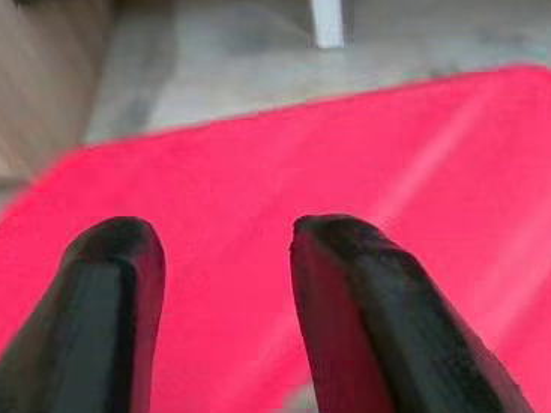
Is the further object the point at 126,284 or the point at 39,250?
the point at 39,250

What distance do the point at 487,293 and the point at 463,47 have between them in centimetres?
75.3

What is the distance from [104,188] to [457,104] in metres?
0.138

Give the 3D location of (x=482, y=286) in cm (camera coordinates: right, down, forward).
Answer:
(6.1, 2.4, 18.8)

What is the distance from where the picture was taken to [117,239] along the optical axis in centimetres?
8.1

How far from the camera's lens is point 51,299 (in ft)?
0.221

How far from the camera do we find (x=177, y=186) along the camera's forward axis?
0.230m

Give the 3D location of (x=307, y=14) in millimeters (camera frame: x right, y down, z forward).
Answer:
(46, -296, 960)

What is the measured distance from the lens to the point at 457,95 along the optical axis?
23.5cm

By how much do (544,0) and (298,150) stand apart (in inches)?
31.61

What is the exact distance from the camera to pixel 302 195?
0.712 ft

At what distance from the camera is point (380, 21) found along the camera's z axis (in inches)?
36.31

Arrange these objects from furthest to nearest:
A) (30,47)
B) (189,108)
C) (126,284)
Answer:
1. (189,108)
2. (30,47)
3. (126,284)

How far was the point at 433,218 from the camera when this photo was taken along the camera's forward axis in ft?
0.671

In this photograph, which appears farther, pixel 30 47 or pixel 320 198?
pixel 30 47

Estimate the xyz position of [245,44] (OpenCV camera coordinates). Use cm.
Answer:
(-4.8, -24.9, 94.5)

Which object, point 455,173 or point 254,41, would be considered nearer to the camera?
point 455,173

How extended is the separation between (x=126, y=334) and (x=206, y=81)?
2.874 feet

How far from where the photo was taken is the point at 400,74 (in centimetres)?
86.1

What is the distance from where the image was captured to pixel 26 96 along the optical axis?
728 millimetres

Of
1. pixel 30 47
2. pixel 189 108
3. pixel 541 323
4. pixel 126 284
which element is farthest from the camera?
pixel 189 108

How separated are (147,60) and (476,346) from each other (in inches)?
37.90

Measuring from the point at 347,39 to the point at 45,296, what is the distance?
0.891 meters
